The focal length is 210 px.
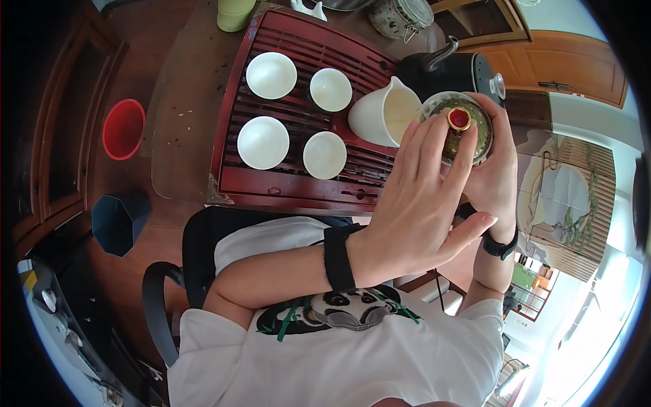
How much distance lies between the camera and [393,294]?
0.315m

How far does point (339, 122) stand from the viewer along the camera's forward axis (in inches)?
10.48

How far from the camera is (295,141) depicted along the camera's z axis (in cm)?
25.1

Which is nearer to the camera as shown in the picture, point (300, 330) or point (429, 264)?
point (429, 264)

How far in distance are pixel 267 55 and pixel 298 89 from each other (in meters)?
0.071

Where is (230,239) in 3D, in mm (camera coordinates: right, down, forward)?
(-189, 66, 352)

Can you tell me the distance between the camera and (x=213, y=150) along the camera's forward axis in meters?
0.204

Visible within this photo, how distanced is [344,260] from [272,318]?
120 mm

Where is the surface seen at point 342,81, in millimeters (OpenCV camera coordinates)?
(13, -144, 213)

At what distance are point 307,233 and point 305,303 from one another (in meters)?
0.161

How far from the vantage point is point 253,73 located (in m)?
0.187

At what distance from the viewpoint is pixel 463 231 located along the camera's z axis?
0.154 meters

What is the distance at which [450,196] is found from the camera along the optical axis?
15.8cm

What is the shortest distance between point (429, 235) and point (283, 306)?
0.198 m

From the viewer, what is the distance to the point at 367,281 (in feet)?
0.611

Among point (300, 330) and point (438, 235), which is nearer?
point (438, 235)

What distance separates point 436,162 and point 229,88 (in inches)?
9.00

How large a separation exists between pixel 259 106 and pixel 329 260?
192 mm

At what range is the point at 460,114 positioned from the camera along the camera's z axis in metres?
0.155

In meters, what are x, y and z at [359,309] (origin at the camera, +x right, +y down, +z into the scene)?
(0.033, 0.127, 0.229)
